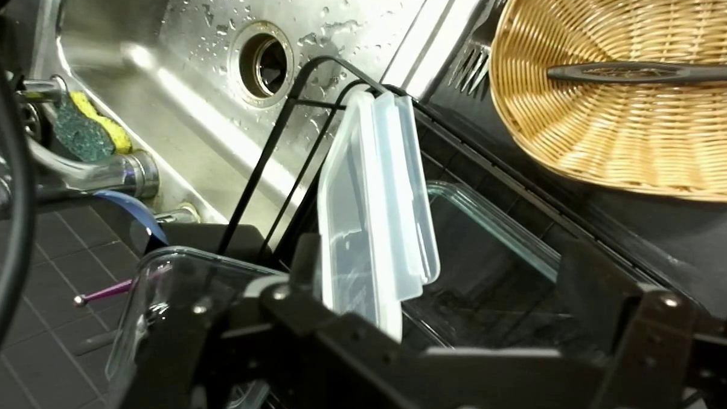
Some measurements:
If I'm looking through this camera, how far away is the surface at (683, 29)?
A. 97 inches
B. 23 inches
C. 47 inches
D. 11 inches
Answer: D
How far into the scene is the surface at (377, 343), counting from the camera? Round it.
Answer: 3 inches
In this picture, how far from the camera is the surface at (70, 64)?
A. 42 inches
B. 126 inches
C. 73 inches
D. 24 inches
Answer: D
How far apart are the surface at (329, 319) and the surface at (683, 29) in real space, point to point?
A. 12 inches
B. 25 inches
Answer: A
i need the depth for the surface at (329, 319)
A. 2 inches
B. 4 inches
Answer: B
what is distance of the surface at (257, 31) to the camera
A. 14 inches
B. 24 inches
Answer: B
distance from camera to the surface at (8, 189)?
A. 71 inches
B. 17 inches
C. 35 inches
Answer: B
